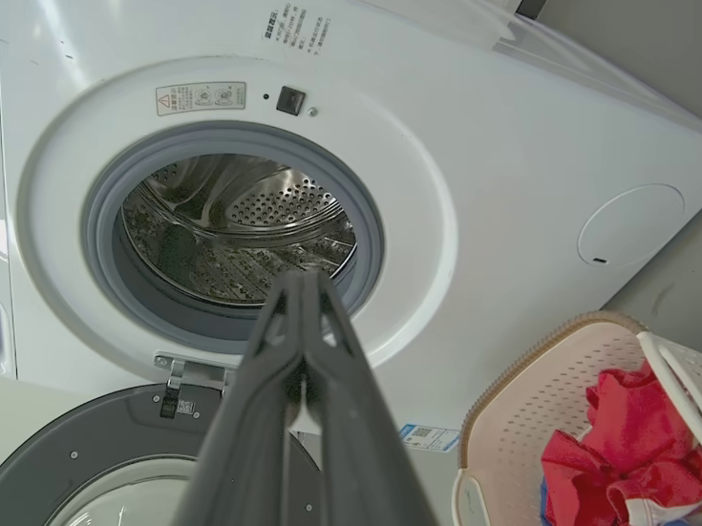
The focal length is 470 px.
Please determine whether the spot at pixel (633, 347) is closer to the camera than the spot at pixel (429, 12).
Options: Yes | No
No

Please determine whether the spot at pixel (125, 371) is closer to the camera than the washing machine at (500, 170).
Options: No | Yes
No

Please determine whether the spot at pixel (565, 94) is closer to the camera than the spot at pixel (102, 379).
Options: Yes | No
Yes

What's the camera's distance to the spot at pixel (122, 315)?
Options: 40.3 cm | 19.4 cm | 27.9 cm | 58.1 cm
58.1 cm

